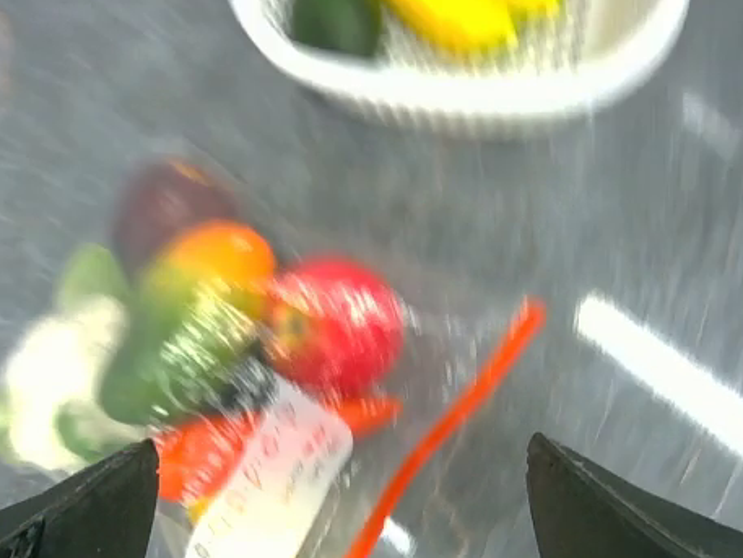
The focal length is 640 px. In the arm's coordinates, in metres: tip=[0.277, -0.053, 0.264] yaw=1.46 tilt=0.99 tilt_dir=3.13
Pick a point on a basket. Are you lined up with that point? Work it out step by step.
Basket: pixel (509, 87)
Spot straight below the gripper: (412, 445)
Offset right in the picture ≈ 0.060 m
Offset up in the picture ≈ 0.185 m
Picture right, in the arm's axes = (cos(yaw), sin(yaw)) = (cos(1.46), sin(1.46)) = (0.111, 0.994)
Picture up, in the arm's axes = (-sin(yaw), cos(yaw)) = (-0.994, 0.111)
Move = offset right · picture right + offset up · picture up = 0.060 · (0.111, 0.994) + 0.185 · (-0.994, 0.111) = (-0.177, 0.080) m
Goal = tip + move = (0.277, -0.053) + (-0.177, 0.080) = (0.100, 0.027) m
Length of the move = √((-0.177)² + 0.080²) = 0.194 m
Lined up (within 0.02 m)? 0.194 ≥ 0.02, so no
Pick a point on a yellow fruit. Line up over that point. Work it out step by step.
Yellow fruit: pixel (456, 15)
Spot straight below the gripper: (412, 445)
Offset right in the picture ≈ 0.035 m
Offset up in the picture ≈ 0.255 m
Picture right, in the arm's axes = (cos(yaw), sin(yaw)) = (cos(1.46), sin(1.46)) = (0.111, 0.994)
Picture up, in the arm's axes = (-sin(yaw), cos(yaw)) = (-0.994, 0.111)
Move = offset right · picture right + offset up · picture up = 0.035 · (0.111, 0.994) + 0.255 · (-0.994, 0.111) = (-0.250, 0.063) m
Goal = tip + move = (0.277, -0.053) + (-0.250, 0.063) = (0.027, 0.010) m
Length of the move = √((-0.250)² + 0.063²) = 0.258 m
Lined up before moving (within 0.02 m)? 0.258 ≥ 0.02, so no
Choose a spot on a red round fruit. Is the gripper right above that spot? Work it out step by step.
Red round fruit: pixel (335, 316)
Spot straight below the gripper: (412, 445)
Offset right in the picture ≈ -0.035 m
Offset up in the picture ≈ 0.071 m
Picture right, in the arm's axes = (cos(yaw), sin(yaw)) = (cos(1.46), sin(1.46)) = (0.111, 0.994)
Picture up, in the arm's axes = (-sin(yaw), cos(yaw)) = (-0.994, 0.111)
Move = offset right · picture right + offset up · picture up = -0.035 · (0.111, 0.994) + 0.071 · (-0.994, 0.111) = (-0.074, -0.027) m
Goal = tip + move = (0.277, -0.053) + (-0.074, -0.027) = (0.203, -0.080) m
Length of the move = √((-0.074)² + (-0.027)²) = 0.079 m
Lined up (within 0.02 m)? 0.079 ≥ 0.02, so no
